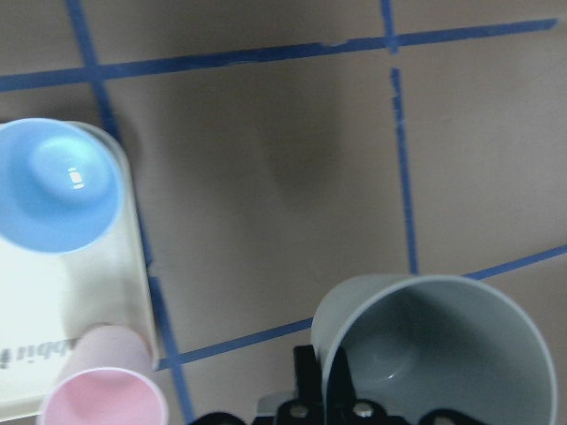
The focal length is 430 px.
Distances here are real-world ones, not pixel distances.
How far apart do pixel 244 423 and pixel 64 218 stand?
23.5cm

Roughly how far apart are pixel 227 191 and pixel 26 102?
154 millimetres

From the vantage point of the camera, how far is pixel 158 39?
0.32 m

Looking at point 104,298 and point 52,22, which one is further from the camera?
point 104,298

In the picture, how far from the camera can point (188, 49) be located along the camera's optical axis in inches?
12.76

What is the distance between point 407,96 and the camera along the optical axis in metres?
0.39

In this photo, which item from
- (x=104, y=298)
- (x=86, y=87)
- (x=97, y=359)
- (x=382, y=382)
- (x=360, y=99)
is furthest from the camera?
(x=360, y=99)

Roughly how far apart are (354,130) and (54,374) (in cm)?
31.6

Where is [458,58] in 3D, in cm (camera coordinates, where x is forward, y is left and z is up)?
(39.5, -15.9, 14.0)

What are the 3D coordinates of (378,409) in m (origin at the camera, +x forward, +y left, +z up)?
(0.113, -0.025, -0.052)

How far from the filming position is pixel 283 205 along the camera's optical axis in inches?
14.68

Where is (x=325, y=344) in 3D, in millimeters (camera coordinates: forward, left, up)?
(150, -15, -46)

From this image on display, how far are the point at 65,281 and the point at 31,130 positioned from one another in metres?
0.13

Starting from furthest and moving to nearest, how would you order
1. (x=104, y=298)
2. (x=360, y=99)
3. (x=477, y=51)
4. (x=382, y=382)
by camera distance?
(x=477, y=51) → (x=360, y=99) → (x=104, y=298) → (x=382, y=382)

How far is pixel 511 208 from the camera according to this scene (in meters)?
0.45

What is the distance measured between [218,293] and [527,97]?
1.153ft

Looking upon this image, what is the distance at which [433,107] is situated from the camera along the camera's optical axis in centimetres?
39.7

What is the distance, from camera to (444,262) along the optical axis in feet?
1.44

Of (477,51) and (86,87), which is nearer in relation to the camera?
(86,87)

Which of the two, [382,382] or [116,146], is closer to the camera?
[382,382]

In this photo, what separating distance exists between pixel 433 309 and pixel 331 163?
7.85 inches

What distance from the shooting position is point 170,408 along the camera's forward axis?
1.250ft

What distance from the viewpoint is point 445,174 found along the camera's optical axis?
416 mm
